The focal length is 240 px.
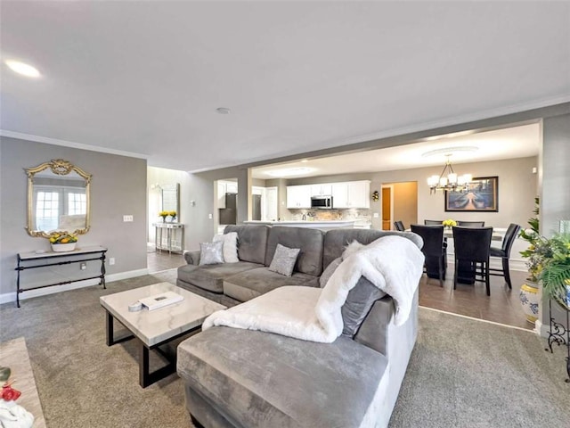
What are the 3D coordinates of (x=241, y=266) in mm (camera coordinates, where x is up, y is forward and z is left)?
(-699, 3197, 580)

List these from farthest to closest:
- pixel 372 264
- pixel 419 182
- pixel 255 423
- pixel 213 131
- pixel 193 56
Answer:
pixel 419 182, pixel 213 131, pixel 193 56, pixel 372 264, pixel 255 423

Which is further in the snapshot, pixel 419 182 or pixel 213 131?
pixel 419 182

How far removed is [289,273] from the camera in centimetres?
274

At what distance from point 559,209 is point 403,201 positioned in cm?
619

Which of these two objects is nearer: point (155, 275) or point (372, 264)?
point (372, 264)

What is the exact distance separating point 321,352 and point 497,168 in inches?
253

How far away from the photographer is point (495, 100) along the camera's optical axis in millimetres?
2422

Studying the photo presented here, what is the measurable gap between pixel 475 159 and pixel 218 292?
6018 millimetres

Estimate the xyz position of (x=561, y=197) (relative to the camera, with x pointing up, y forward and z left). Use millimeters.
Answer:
(162, 2346, -2722)

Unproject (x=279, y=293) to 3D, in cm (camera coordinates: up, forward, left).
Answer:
(-66, 197, 5)

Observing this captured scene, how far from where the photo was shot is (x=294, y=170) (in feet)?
21.9

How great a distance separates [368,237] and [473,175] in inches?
193

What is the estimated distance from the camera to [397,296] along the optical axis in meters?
1.33

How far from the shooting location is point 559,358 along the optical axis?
2.06 meters

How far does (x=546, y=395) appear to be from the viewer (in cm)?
165

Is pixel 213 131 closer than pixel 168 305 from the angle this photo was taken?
No

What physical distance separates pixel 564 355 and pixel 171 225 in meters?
7.83

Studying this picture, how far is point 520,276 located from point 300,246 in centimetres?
465

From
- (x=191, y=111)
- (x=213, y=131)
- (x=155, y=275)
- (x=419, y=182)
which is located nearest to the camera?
(x=191, y=111)

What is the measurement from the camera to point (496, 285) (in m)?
4.04

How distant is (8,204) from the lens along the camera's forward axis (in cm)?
341

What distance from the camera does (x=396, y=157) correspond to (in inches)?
201
